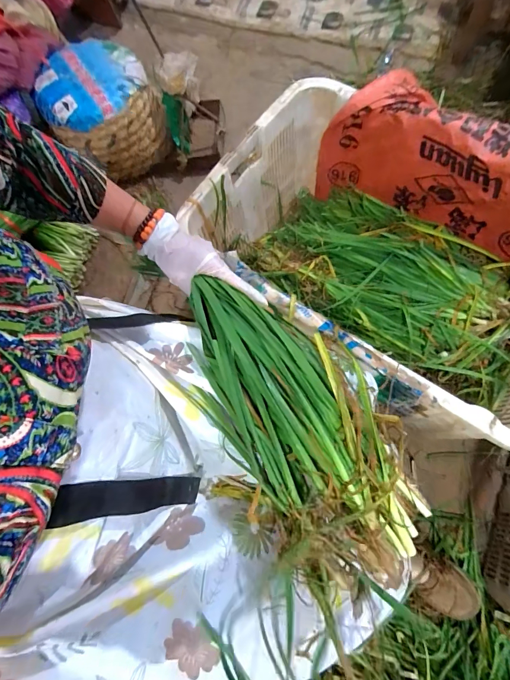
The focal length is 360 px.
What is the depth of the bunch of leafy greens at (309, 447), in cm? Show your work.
Edges: (209, 275), (390, 577)
Physical size ≈ 38.5 cm
Size in the image = √((390 - 209)² + (577 - 275)²) = 352 px
Depth = focal length · physical size / size in the image = 360 · 38.5 / 352 = 39.4 cm
